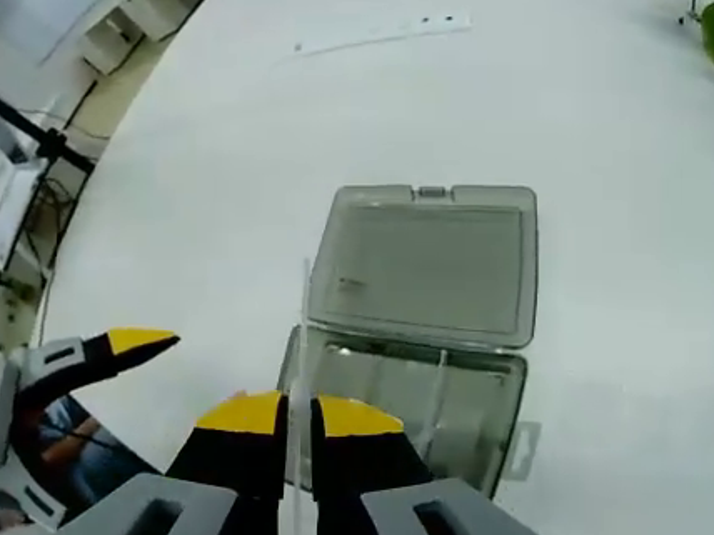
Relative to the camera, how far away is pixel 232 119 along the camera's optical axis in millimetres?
444

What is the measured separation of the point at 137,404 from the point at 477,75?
1.732ft

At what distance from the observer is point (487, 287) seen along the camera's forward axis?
0.231 m

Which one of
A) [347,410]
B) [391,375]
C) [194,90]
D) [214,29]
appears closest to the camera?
[347,410]

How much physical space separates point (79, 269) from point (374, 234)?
20.78 inches

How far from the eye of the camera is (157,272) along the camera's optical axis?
0.387 metres

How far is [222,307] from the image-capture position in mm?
333

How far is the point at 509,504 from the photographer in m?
0.192

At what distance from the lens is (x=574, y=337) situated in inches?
8.59

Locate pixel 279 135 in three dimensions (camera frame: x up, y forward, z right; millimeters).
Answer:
(158, 393, -90)

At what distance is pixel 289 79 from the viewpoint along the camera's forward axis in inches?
16.91

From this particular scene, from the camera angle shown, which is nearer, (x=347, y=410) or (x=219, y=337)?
(x=347, y=410)

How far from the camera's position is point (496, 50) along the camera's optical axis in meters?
0.325

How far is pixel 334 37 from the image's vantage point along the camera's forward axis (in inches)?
17.08

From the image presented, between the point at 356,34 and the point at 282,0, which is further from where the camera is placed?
the point at 282,0

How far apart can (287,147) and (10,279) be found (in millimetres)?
3769

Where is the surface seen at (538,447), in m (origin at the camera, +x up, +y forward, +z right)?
(-0.126, 0.201, 0.132)

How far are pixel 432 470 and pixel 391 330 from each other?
110 mm

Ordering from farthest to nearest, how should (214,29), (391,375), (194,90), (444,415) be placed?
(214,29) → (194,90) → (391,375) → (444,415)

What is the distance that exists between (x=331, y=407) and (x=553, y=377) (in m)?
0.190

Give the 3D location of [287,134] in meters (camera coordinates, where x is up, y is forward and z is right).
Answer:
(0.157, 0.388, -0.079)

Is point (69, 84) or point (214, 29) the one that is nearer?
point (214, 29)

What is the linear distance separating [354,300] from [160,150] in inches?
17.70
